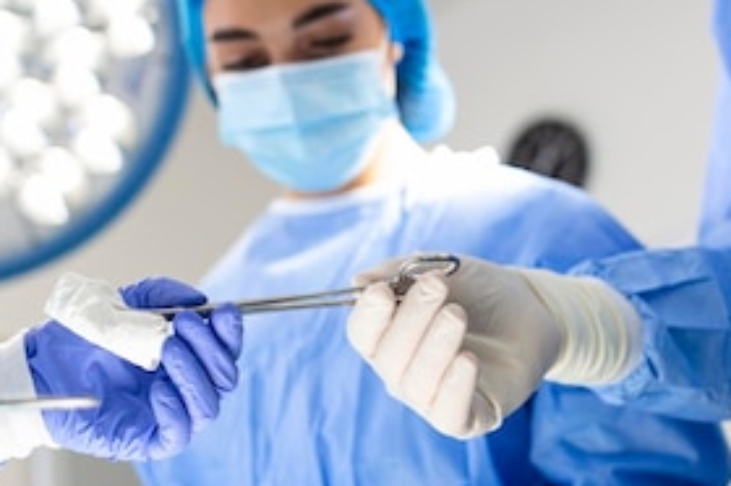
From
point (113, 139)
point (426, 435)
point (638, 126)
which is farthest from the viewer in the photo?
point (638, 126)

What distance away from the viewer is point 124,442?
121 cm

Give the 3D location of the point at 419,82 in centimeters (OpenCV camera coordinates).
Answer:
(6, -17, 187)

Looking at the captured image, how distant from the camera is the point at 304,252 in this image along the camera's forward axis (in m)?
1.78

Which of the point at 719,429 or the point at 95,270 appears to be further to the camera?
the point at 95,270

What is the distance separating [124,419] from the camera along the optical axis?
1203mm

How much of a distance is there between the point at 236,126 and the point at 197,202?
1.82 m

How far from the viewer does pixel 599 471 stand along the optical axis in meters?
1.51

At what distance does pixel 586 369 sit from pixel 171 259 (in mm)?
2192

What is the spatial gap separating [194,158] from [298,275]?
1853 millimetres

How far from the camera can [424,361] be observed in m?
1.20

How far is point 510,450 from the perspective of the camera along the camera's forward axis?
156 cm

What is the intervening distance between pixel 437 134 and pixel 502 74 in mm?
1531

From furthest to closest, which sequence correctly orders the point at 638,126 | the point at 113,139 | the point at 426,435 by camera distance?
the point at 638,126, the point at 426,435, the point at 113,139

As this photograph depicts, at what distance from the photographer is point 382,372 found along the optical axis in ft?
4.07

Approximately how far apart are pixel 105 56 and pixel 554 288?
0.40 m

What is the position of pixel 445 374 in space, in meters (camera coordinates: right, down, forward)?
(0.05, 0.09, 1.20)

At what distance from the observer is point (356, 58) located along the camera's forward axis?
1.71m

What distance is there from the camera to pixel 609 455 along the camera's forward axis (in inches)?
59.8

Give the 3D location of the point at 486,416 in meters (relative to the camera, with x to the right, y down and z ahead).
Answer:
(0.09, 0.12, 1.23)

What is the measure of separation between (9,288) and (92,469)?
37cm

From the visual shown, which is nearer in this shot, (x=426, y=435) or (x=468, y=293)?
(x=468, y=293)

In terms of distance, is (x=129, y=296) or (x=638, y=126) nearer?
(x=129, y=296)
